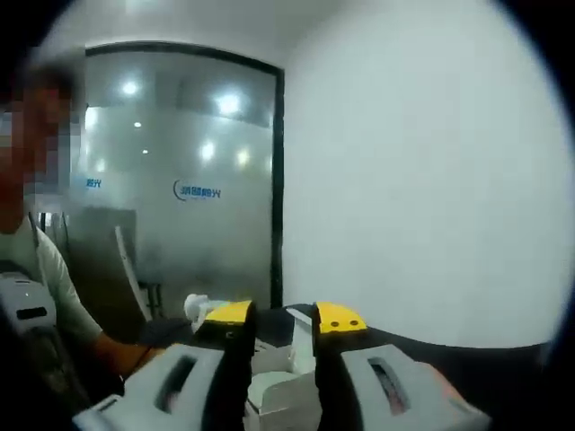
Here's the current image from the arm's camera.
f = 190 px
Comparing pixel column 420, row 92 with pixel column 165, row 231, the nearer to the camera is pixel column 420, row 92.
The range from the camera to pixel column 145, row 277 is 69 centimetres.
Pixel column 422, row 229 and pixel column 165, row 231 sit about 100 centimetres from each other.
